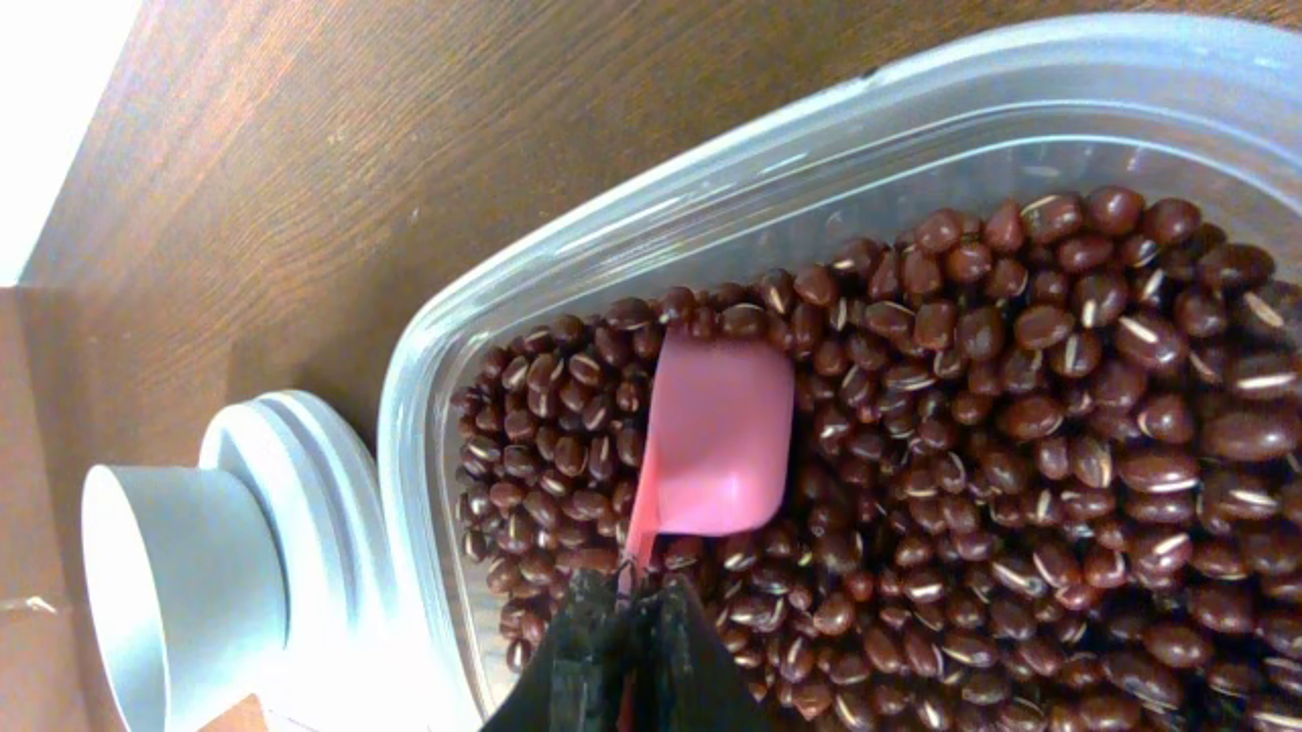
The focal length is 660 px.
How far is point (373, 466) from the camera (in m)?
0.282
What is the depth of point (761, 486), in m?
0.110
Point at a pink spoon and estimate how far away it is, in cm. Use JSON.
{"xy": [713, 484], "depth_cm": 11.0}
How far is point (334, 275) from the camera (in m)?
0.305
